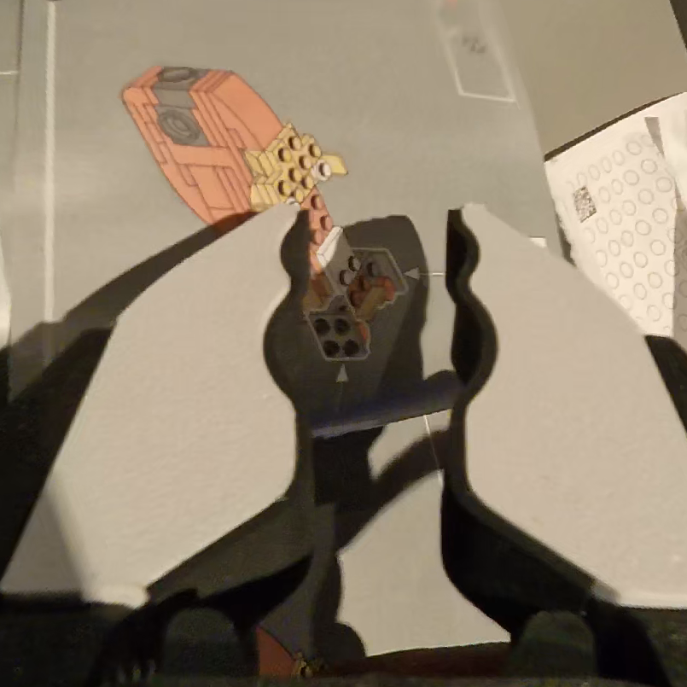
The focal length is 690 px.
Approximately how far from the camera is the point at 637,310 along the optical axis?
237mm

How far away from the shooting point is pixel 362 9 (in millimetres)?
175

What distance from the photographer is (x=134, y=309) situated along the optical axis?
99 mm

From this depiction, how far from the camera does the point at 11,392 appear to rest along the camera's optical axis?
12.2 centimetres

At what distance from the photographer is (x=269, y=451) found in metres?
0.079

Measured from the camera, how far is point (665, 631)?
0.205 ft

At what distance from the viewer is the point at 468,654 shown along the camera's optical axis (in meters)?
0.189

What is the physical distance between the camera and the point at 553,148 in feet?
0.801

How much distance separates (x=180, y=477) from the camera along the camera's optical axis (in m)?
0.077

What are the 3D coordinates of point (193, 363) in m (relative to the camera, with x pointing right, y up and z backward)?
(-0.019, -0.002, -0.090)
